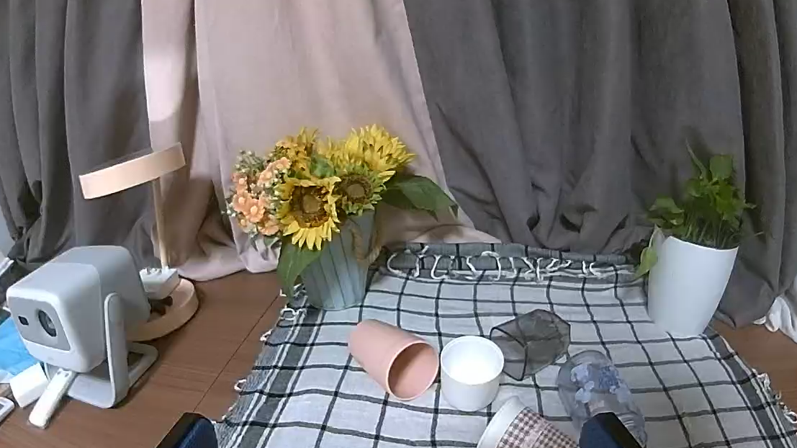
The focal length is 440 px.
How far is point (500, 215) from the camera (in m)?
0.758
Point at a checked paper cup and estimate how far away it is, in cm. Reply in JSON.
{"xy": [520, 443], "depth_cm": 36.3}
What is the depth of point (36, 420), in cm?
43.5
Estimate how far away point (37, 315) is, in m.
0.410
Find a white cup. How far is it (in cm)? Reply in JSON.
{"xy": [469, 361], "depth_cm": 45.9}
